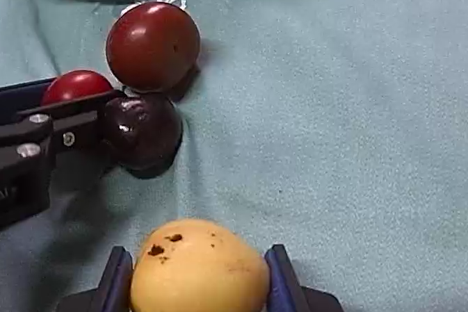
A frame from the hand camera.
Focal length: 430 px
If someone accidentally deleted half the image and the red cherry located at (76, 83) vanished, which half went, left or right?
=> left
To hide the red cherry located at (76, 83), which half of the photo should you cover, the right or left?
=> left
